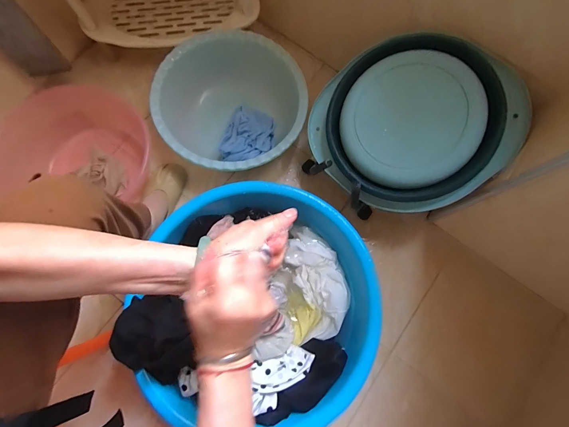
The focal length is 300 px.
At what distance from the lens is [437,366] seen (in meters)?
0.715

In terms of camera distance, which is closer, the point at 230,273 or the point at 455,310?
the point at 230,273

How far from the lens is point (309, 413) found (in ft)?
1.838

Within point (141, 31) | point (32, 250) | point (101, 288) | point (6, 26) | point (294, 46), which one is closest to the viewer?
point (32, 250)

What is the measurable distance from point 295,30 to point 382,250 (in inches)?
27.24

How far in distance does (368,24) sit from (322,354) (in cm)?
79.2

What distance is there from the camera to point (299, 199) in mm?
650

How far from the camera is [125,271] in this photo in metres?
0.291

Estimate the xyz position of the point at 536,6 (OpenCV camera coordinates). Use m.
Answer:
(0.457, -0.374, 0.546)

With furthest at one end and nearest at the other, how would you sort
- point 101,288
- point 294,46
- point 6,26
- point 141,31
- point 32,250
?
point 294,46, point 141,31, point 6,26, point 101,288, point 32,250

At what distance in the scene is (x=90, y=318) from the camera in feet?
2.344

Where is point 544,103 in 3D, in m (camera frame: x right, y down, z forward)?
(0.528, -0.224, 0.613)

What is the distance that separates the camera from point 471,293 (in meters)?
0.734

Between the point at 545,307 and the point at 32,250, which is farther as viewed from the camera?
the point at 545,307

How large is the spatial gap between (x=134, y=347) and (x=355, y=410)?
51.4 centimetres

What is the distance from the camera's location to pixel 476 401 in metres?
0.693

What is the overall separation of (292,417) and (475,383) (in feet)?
1.471

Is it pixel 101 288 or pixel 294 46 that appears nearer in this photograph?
pixel 101 288

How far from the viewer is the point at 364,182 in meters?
0.638

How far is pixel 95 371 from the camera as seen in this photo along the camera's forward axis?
69.9cm

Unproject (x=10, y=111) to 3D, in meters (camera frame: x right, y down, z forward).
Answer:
(-0.684, -0.255, 0.753)

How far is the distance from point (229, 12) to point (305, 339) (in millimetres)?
872

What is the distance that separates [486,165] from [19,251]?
70.1 cm
